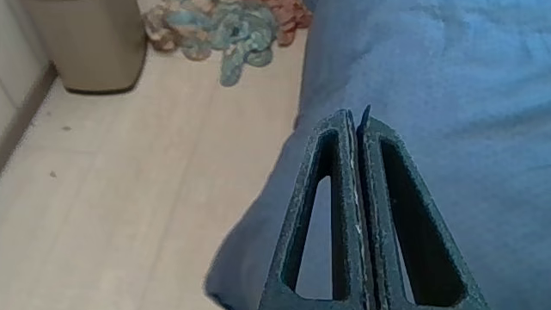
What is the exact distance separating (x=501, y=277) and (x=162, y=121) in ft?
3.031

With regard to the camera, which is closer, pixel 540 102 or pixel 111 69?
pixel 540 102

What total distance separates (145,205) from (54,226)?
0.168 metres

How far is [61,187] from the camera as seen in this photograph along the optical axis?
112.2 cm

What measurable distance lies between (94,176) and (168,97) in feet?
0.792

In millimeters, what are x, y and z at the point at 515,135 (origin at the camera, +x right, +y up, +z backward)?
(194, 16, -442)

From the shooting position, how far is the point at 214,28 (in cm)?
134.2

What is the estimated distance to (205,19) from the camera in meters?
1.338

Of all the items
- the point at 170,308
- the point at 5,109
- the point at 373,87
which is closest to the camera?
the point at 373,87

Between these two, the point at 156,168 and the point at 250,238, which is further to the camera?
the point at 156,168

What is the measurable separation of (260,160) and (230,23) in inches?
15.38

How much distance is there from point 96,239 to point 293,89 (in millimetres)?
510

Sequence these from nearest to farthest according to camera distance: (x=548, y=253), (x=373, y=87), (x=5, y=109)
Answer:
(x=548, y=253) < (x=373, y=87) < (x=5, y=109)

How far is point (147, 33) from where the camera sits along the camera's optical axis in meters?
1.348

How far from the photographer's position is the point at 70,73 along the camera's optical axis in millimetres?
1226

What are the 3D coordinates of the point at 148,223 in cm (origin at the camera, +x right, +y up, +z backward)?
(-23.4, -12.8, -107.1)

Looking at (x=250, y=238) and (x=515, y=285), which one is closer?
(x=515, y=285)

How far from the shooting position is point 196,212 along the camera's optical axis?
107.8 centimetres

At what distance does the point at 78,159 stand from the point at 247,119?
13.87 inches

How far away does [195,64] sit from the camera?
1.314 metres

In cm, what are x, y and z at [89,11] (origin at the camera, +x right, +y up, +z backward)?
(-35.4, 27.6, -110.3)

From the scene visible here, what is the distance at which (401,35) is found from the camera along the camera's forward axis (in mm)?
519

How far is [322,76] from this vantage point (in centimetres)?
54.9
